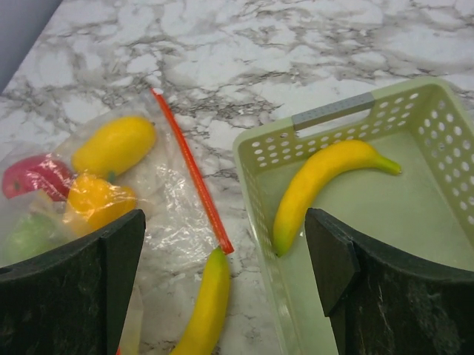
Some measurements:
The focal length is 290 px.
Give the lateral move that would center the gripper on the pale green perforated tray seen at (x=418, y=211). In mm, please. Roughly is fine. Answer in JSON. Positive means right. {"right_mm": 199}
The pale green perforated tray: how far in front of the fingers, along the direction the hand points? In mm, please. Roughly is fine. Answer in JSON. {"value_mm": 84}
Is the banana seen at (x=201, y=334) on the left or right of the gripper as seen in the photo? Answer in JSON. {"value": "left"}
Work out how far the banana seen at (x=201, y=334) is from the camera's viewpoint. In mm, please. Roughly is fine. Answer in JSON. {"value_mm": 279}
